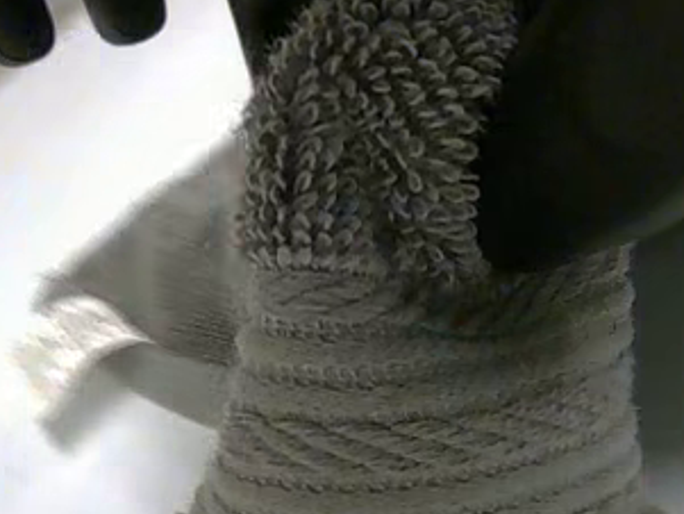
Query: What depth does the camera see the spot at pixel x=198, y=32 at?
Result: 0.526 m.
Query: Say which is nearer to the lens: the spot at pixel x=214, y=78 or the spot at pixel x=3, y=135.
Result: The spot at pixel x=214, y=78.
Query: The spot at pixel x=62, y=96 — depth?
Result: 0.557 m.
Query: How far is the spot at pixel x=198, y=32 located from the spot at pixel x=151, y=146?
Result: 0.112 m.
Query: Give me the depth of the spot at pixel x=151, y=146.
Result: 0.444 m.
